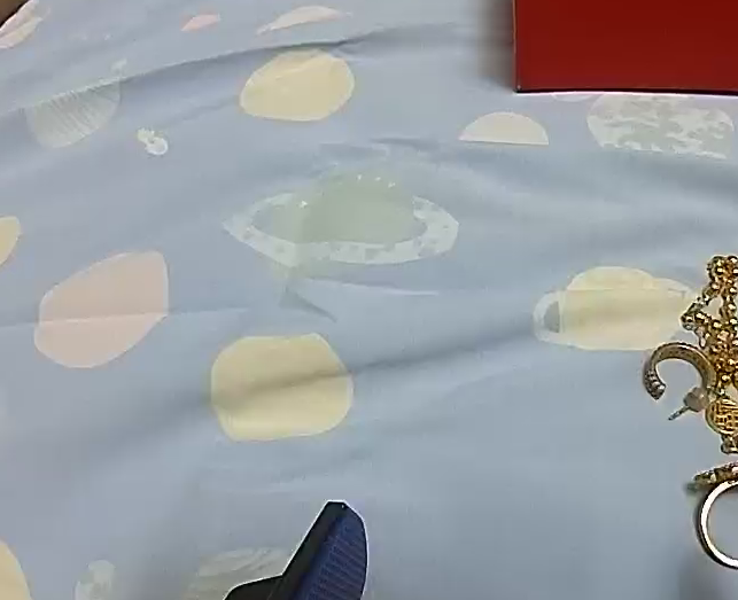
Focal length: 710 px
point (716, 85) distance from lens: 23.1 centimeters
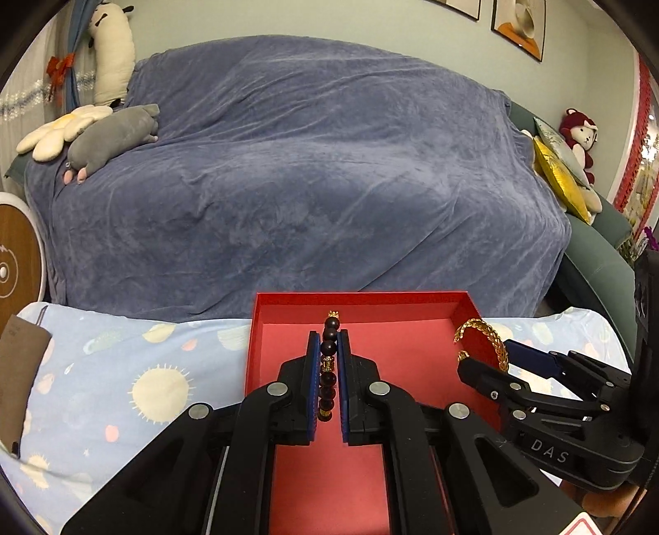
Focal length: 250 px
point (517, 201) distance from lens: 72.6 centimeters
